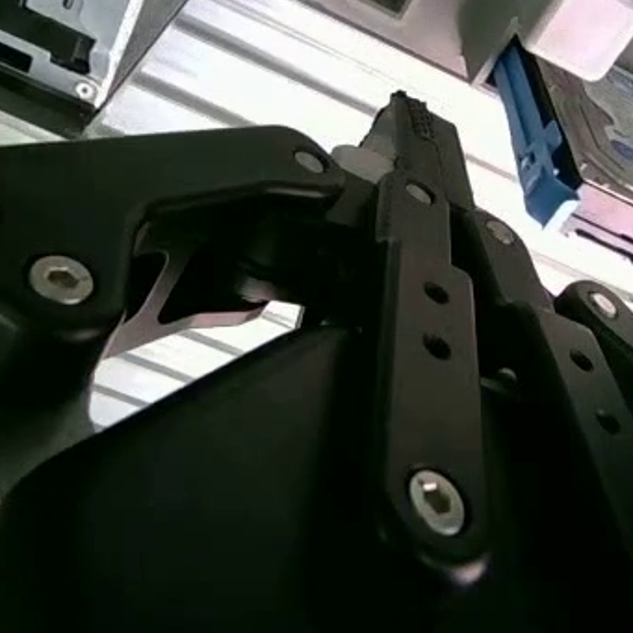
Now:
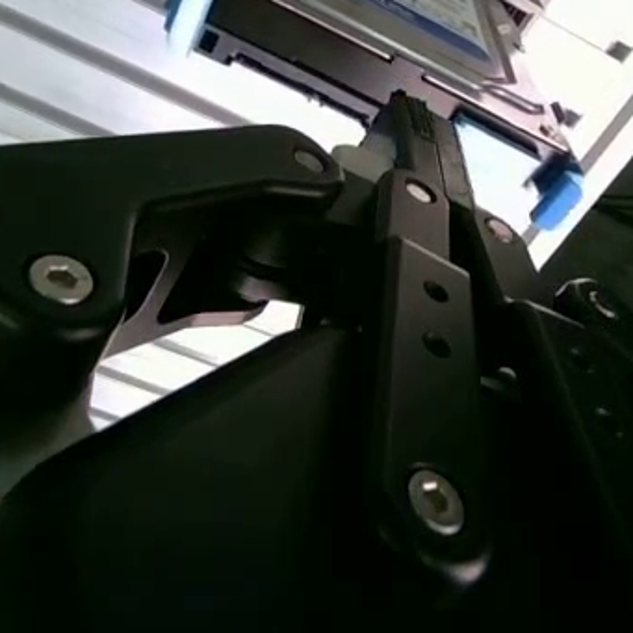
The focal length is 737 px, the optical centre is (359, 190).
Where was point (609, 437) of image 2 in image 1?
on the gripper
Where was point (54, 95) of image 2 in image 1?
hidden
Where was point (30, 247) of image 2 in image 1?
on the gripper
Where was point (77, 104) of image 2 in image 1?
hidden
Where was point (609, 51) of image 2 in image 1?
out of view
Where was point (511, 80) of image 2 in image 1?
out of view
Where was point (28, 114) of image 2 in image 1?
hidden
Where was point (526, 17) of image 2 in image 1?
out of view
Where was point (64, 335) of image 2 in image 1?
on the gripper
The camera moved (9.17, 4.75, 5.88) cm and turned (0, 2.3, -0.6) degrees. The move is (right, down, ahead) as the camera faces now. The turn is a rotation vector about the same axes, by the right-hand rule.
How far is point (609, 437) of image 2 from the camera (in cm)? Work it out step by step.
Same point in image 1: it moves with the camera, so can't triangulate
Depth by eye ≈ 8.0 cm
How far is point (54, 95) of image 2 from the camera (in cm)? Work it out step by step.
Same point in image 1: hidden, so can't triangulate
Depth by eye ≈ 35.8 cm
